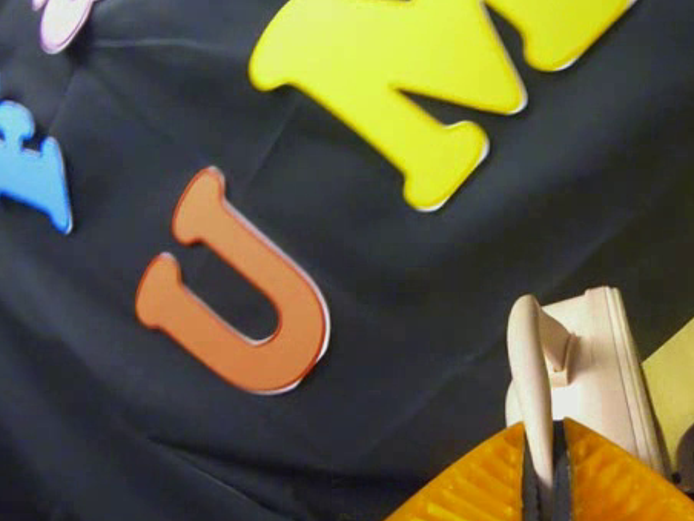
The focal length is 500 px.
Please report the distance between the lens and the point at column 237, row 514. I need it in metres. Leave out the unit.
0.800
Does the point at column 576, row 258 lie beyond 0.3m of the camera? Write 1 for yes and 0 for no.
1
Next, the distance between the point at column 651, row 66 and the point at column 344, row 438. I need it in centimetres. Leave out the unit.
66.7
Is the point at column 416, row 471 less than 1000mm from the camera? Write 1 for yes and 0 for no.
1
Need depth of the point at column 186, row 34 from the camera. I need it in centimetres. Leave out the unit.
52.2
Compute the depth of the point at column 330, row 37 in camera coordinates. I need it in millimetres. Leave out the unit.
455
